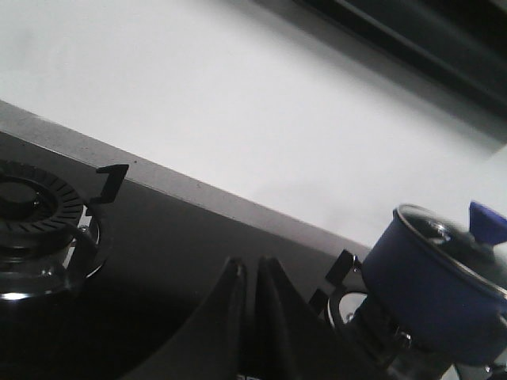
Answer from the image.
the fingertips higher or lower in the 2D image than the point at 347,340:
Higher.
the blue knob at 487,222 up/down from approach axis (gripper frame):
Down: 4 inches.
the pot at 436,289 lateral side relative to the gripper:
Right.
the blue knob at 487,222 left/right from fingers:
Right: 9 inches.
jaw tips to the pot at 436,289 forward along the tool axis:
8 inches.
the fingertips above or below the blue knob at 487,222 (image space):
Below.
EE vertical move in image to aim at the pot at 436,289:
Down.
